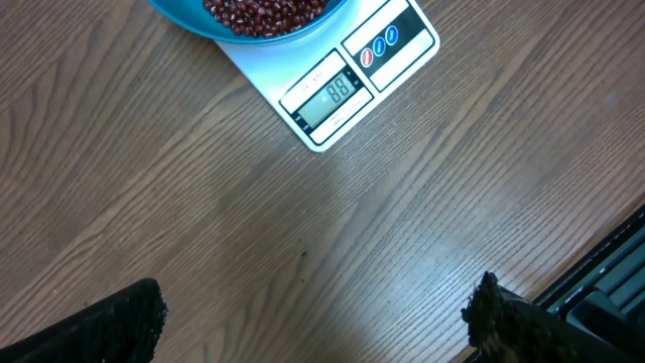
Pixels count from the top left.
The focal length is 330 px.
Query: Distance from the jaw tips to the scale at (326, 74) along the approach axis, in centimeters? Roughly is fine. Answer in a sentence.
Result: The forward distance from the fingertips along the tool axis to the scale is 23 cm.
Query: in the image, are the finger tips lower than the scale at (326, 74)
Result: Yes.
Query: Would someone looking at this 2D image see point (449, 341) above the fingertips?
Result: No.
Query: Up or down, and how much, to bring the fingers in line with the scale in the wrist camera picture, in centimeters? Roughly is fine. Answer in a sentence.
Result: In the gripper's frame, the scale sits relative to its pointing line, up or down, at 3 cm up.
